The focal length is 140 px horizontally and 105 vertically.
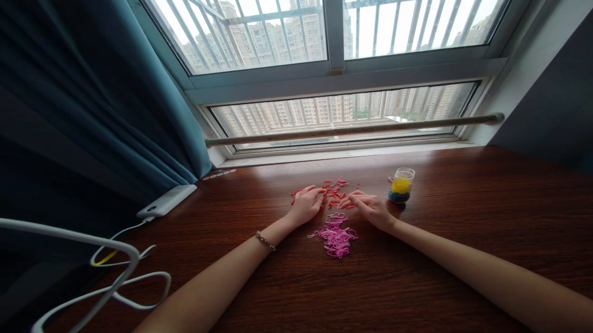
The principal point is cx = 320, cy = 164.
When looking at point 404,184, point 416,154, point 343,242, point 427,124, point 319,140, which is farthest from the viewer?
point 319,140

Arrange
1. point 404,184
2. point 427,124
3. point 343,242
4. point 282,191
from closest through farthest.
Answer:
point 343,242, point 404,184, point 282,191, point 427,124

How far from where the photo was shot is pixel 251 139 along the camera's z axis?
57.6 centimetres

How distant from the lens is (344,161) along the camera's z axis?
610 millimetres

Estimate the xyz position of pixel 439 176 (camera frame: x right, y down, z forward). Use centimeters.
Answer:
(38.1, 5.2, 46.3)

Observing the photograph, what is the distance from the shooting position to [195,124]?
49.1 cm

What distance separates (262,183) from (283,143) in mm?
326

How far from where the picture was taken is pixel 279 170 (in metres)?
0.595

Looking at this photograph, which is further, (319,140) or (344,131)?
(319,140)

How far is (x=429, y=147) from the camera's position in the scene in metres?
0.662

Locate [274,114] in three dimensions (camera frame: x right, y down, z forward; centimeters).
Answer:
(-52.5, -73.8, 161.1)

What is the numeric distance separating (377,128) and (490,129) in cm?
45.8

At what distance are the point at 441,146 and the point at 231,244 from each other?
89.5 centimetres

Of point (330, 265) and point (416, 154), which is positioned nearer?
point (330, 265)

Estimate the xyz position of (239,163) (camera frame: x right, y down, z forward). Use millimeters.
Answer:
(-391, -7, 690)

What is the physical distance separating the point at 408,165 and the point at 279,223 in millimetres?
505

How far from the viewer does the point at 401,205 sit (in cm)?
36.7

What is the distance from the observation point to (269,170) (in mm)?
602

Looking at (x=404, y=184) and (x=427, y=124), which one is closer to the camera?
(x=404, y=184)

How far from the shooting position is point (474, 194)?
14.57 inches

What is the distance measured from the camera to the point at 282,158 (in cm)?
68.8

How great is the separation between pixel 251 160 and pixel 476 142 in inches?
40.74

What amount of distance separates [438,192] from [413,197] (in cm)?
7.3
